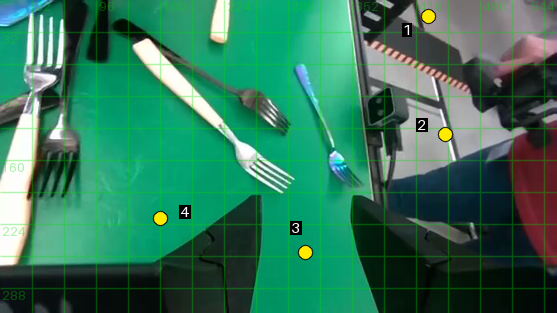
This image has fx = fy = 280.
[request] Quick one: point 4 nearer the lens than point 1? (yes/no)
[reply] yes
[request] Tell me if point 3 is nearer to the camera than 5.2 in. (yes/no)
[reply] no
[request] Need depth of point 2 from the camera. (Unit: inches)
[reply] 81 in
